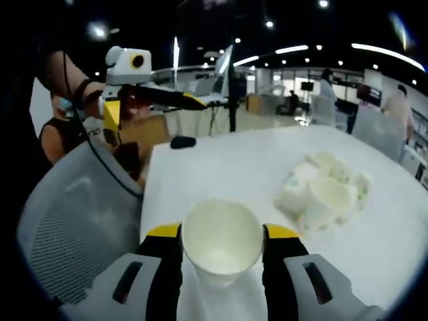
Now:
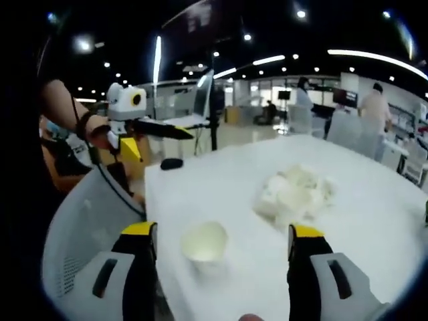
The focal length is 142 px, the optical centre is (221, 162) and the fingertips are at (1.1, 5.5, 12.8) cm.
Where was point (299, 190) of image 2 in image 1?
[333, 182]
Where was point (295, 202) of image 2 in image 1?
[330, 197]
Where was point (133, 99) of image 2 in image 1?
[133, 61]
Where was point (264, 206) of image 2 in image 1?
[288, 199]
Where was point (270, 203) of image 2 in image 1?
[296, 196]
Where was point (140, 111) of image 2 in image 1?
[143, 75]
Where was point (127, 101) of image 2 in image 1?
[126, 63]
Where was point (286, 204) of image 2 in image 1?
[317, 199]
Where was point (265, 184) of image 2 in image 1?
[291, 172]
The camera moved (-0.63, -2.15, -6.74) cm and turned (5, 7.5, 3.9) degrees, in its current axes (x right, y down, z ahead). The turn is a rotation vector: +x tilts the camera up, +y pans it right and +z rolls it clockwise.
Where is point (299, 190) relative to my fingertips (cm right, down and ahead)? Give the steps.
Match in image 1: (333, 182)
Lens distortion: too large to triangulate
Depth by eye ~ 25.3 cm
Right of the camera ~ 15.8 cm
Down from the camera ~ 5.7 cm
Offset = (right, down, depth) - fingertips = (15.8, 5.7, 25.3) - (1.1, 5.5, 12.8) = (14.7, 0.2, 12.5) cm
Would the fingertips close on that exact spot? no
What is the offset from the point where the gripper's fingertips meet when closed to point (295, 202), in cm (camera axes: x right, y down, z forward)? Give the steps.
Match in image 1: (330, 197)
Lens distortion: too large to triangulate
Depth by eye ~ 22.6 cm
Right of the camera ~ 13.6 cm
Down from the camera ~ 7.2 cm
Offset = (right, down, depth) - fingertips = (13.6, 7.2, 22.6) - (1.1, 5.5, 12.8) = (12.5, 1.7, 9.8) cm
Would the fingertips close on that exact spot? no
